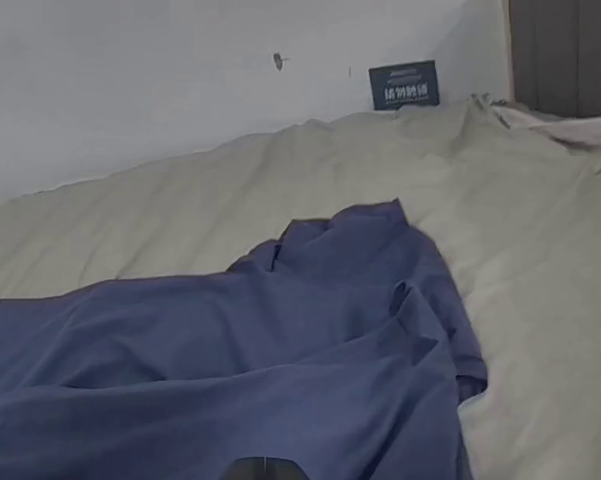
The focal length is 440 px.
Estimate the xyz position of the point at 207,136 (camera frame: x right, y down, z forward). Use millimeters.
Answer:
(-247, -279, 1142)

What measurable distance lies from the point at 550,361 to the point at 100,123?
1.18 m

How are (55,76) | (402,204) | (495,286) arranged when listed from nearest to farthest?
(495,286)
(402,204)
(55,76)

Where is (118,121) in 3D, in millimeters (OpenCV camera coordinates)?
(-492, -332, 1109)

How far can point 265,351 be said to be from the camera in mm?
392

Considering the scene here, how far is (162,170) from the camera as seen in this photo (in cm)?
97.2

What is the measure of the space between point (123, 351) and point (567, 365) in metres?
0.42

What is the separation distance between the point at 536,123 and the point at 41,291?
33.87 inches

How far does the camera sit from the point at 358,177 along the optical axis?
0.69 m

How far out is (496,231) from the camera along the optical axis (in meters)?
0.48

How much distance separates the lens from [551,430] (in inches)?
10.36

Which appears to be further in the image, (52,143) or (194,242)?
(52,143)

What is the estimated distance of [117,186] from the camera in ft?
3.11

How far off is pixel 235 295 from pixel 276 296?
0.173 feet

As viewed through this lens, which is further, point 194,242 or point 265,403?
point 194,242

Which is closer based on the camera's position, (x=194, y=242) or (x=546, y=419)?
(x=546, y=419)

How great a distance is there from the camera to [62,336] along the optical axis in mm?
448

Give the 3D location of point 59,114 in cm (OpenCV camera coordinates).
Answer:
(-67.4, -36.7, 108.8)

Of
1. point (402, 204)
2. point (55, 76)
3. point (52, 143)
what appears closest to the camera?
point (402, 204)

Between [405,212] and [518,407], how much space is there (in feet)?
1.03

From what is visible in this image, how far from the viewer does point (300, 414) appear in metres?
0.32

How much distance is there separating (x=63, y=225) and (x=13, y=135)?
57.0 centimetres

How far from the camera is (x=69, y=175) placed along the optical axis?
117.3 centimetres
